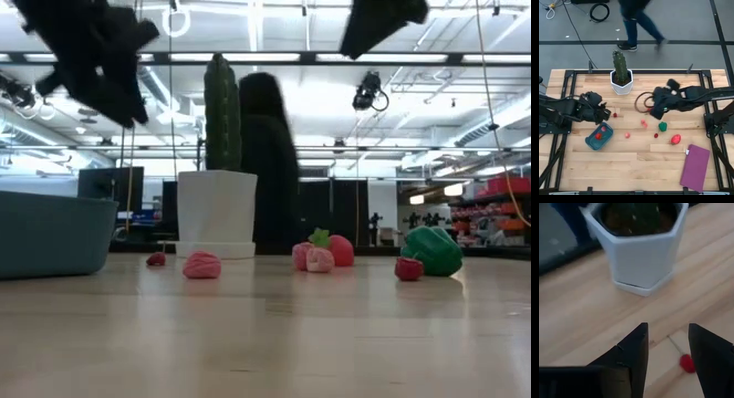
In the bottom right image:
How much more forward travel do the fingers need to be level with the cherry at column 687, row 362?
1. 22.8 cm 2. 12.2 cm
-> 2. 12.2 cm
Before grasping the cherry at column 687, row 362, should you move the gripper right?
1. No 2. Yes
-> 2. Yes
